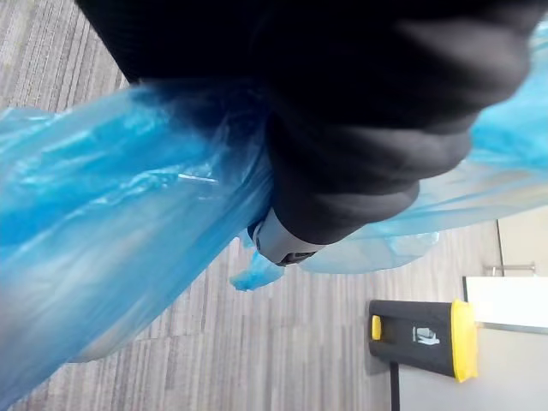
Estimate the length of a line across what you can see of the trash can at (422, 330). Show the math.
Actual span ≈ 30.4 cm
Edge pixels: (422, 368), (423, 302)
Apparent span = √((423 − 422)² + (368 − 302)²) = 66 px
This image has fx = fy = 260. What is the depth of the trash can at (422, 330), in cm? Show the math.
Distance from the camera = focal length × actual span / apparent span = 260 × 30.4 / 66 = 119.8 cm
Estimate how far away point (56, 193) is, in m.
0.079
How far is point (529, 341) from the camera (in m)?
1.230
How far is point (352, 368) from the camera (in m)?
1.209
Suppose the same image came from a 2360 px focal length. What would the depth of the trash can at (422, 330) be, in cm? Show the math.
Distance from the camera = focal length × actual span / apparent span = 2360 × 30.4 / 66 = 1087.0 cm
